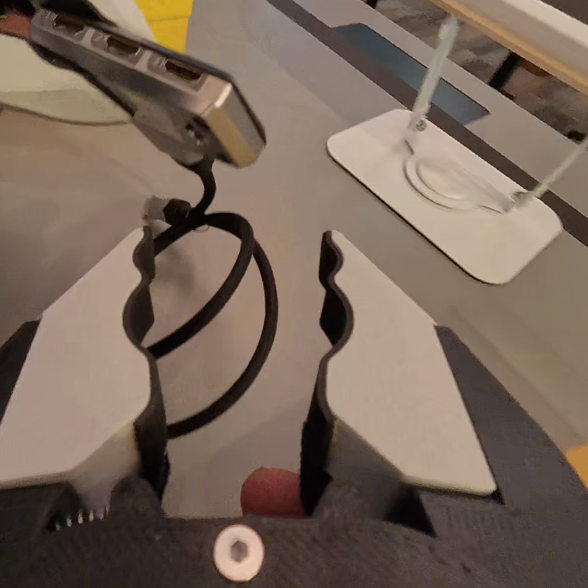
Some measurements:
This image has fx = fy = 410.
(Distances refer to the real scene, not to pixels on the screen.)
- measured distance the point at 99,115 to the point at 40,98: 2.1 centimeters.
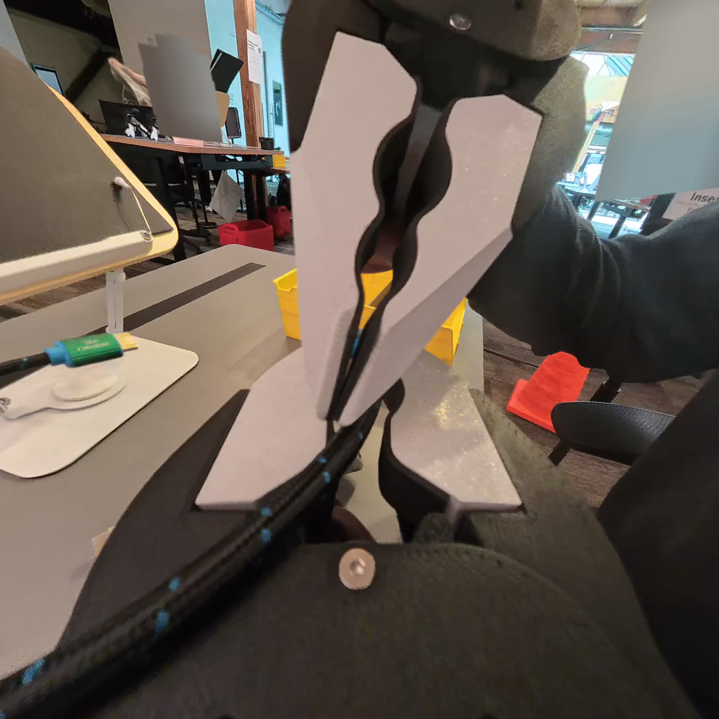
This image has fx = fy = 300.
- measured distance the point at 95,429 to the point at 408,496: 40.6 centimeters.
